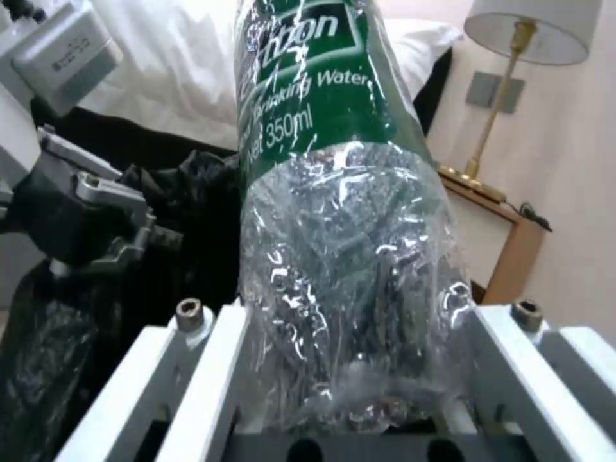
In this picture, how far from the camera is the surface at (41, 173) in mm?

approx. 155 millimetres

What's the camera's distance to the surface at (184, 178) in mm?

approx. 231 millimetres

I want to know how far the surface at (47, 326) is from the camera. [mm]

approx. 160 millimetres

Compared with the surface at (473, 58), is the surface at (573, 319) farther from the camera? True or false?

false

